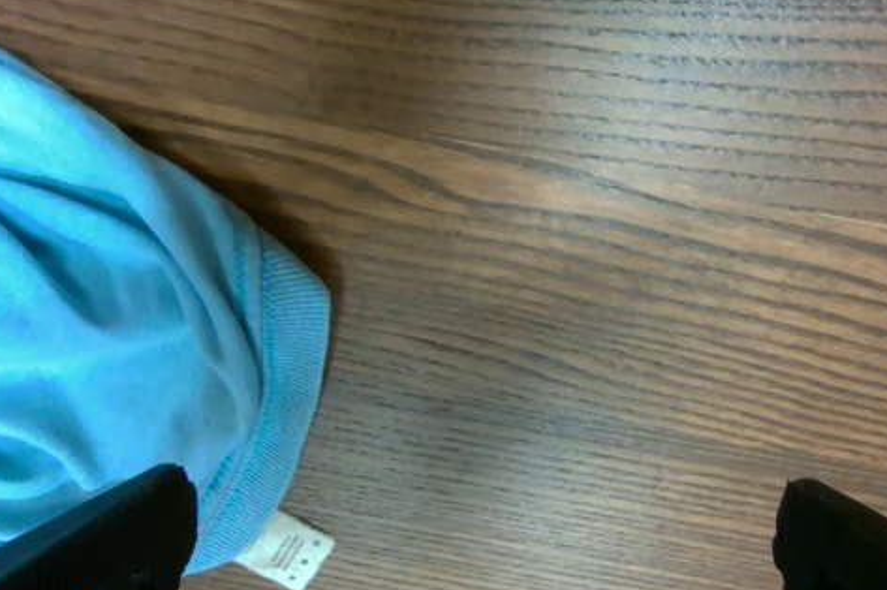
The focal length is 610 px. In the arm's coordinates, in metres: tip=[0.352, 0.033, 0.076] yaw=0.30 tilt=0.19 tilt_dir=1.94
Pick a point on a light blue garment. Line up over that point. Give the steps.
Light blue garment: pixel (109, 320)
Going straight down, the gripper lands at: (490, 324)
Gap right in the image ~ -0.104 m
Gap up in the image ~ 0.004 m
Image right, in the arm's axes = (cos(yaw), sin(yaw)) = (cos(0.30), sin(0.30)) = (0.955, 0.296)
Image up, in the arm's axes = (-sin(yaw), cos(yaw)) = (-0.296, 0.955)
Move = gap right * image right + gap up * image up = -0.104 * (0.955, 0.296) + 0.004 * (-0.296, 0.955) = (-0.101, -0.027) m
New position = tip + move = (0.352, 0.033) + (-0.101, -0.027) = (0.251, 0.006) m
Distance to move = sqrt((-0.101)**2 + (-0.027)**2) = 0.105 m
Lined up to begin with (within 0.02 m)? 0.105 >= 0.02, so no
